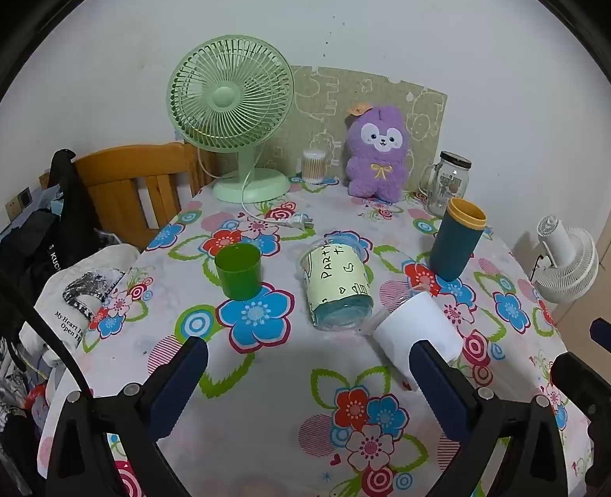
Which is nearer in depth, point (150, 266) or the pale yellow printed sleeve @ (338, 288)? pale yellow printed sleeve @ (338, 288)
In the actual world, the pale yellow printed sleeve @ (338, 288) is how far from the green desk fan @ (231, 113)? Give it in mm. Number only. 315
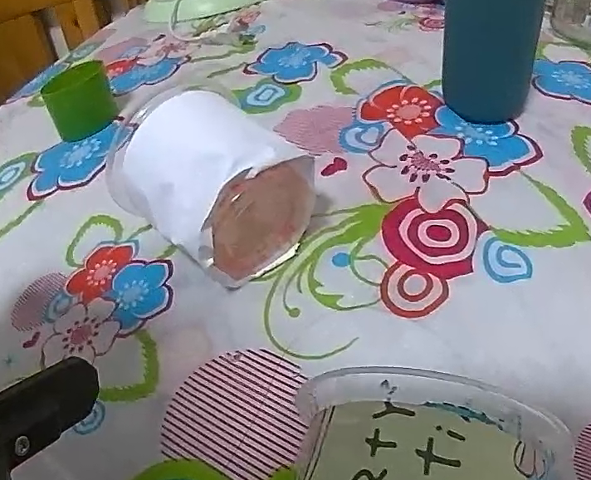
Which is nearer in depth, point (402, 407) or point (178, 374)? point (402, 407)
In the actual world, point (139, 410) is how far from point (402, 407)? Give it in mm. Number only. 125
